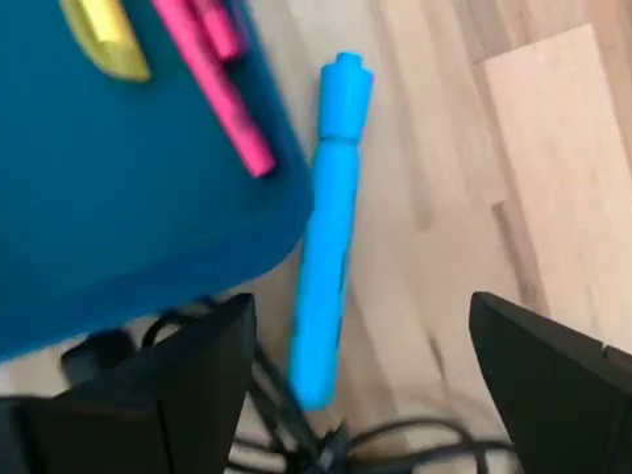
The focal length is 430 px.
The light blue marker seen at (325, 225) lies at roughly 14.5 cm from the camera.
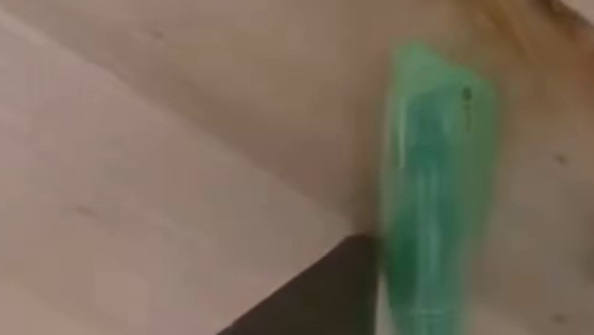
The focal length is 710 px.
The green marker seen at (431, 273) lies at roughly 10.6 cm from the camera.
